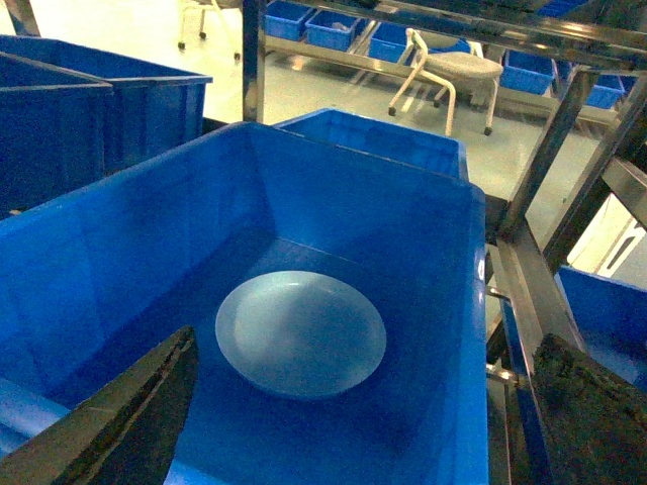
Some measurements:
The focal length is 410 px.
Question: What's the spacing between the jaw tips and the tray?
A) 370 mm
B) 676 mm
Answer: A) 370 mm

